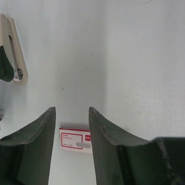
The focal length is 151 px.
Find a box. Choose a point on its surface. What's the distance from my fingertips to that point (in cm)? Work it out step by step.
Where the fingertips would meet: pixel (71, 110), depth: about 14.9 cm
Box: pixel (75, 141), depth: about 27.1 cm
Ahead = object depth - fingertip depth = 27.1 - 14.9 = 12.2 cm
Right of the fingertips: about 0.5 cm
Down from the fingertips: about 6.8 cm
Total distance = sqrt(ahead^2 + right^2 + down^2) = sqrt(12.2^2 + 0.5^2 + 6.8^2) = 14.0 cm
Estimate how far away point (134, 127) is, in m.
0.25
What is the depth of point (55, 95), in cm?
29.7
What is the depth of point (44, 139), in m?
0.09
